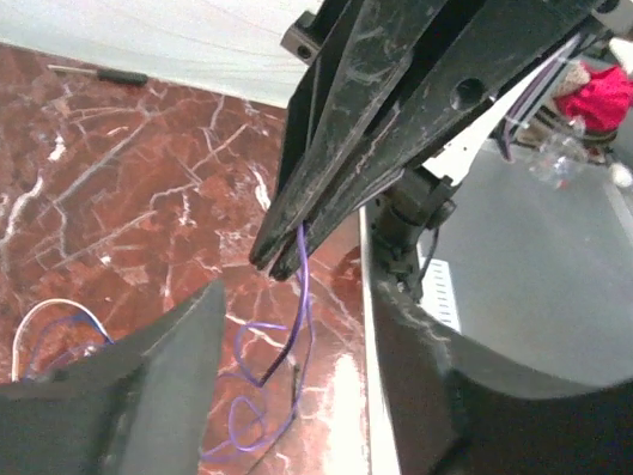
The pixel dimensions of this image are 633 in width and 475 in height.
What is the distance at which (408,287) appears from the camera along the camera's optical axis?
605 millimetres

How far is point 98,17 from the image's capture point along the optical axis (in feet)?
2.35

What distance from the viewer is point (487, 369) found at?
0.08m

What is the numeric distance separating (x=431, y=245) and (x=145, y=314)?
39.3 cm

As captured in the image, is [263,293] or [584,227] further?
[584,227]

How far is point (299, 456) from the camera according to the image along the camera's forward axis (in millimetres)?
461

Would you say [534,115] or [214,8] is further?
[534,115]

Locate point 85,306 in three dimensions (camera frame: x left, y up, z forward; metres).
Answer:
(0.246, -0.074, 0.488)

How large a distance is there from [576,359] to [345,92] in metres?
0.63

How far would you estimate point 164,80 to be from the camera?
0.74 metres

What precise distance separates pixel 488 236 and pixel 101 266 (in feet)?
1.78

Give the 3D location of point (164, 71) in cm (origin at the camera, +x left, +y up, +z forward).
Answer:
(26.0, 28.5, 78.6)

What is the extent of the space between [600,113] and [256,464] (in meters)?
0.82

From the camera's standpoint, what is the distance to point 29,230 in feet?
1.71

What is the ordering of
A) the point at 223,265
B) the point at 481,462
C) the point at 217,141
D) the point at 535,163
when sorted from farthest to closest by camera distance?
the point at 535,163, the point at 217,141, the point at 223,265, the point at 481,462

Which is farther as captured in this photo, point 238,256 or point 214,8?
point 214,8

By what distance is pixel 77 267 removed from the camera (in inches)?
20.11

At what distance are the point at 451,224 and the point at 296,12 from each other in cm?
40.2

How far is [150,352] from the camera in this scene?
86mm

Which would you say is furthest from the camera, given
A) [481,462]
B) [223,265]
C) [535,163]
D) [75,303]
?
[535,163]

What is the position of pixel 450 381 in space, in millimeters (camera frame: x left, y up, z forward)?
(-21, -23, 76)

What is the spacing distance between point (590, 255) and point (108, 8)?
85.5 cm

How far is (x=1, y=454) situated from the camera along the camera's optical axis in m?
0.05
